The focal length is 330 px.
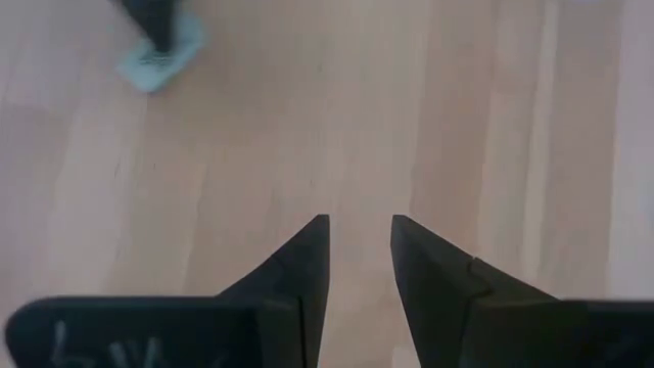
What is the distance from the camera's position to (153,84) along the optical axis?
0.752ft

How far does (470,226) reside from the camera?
0.747 feet

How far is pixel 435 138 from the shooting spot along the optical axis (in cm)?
23.4

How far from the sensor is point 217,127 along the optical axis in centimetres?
22.8

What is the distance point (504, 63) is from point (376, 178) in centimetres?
12.9

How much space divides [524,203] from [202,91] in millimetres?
239

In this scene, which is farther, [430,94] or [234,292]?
[430,94]

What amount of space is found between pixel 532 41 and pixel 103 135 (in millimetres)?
316

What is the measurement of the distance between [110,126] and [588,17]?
1.175 feet

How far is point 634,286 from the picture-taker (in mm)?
228

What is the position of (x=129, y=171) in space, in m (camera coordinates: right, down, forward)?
(-0.133, -0.009, 0.222)

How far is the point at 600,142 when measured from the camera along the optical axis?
9.40 inches

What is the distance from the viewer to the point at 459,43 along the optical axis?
0.243m

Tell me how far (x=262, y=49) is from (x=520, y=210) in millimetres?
215

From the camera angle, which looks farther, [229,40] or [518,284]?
[229,40]

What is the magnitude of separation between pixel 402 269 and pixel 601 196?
0.227m

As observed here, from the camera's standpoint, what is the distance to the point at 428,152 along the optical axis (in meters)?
0.232

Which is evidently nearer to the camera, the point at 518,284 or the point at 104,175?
the point at 518,284

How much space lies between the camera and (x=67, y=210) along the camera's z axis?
0.217 m

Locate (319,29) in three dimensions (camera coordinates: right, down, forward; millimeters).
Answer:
(-5, -113, 239)

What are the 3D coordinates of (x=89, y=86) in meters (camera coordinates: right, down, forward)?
(-0.164, -0.068, 0.227)
